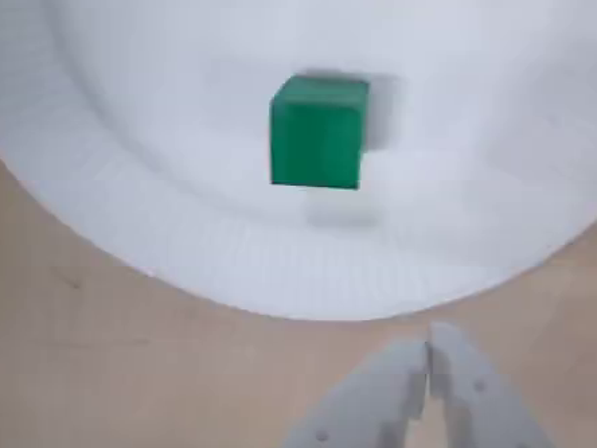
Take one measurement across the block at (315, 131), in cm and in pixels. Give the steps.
Physical span: about 2.0 cm
Edge pixels: (270, 128), (364, 135)
Span in pixels = sqrt((364 - 270)^2 + (135 - 128)^2) = 94 px
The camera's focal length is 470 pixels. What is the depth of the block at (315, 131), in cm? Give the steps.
Distance from the camera = focal length * physical span / span in pixels = 470 * 2.0 / 94 = 10.0 cm
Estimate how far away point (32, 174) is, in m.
0.128
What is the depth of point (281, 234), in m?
0.132
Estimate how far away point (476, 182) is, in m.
0.123
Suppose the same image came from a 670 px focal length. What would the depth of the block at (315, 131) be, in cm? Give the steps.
Distance from the camera = focal length * physical span / span in pixels = 670 * 2.0 / 94 = 14.3 cm
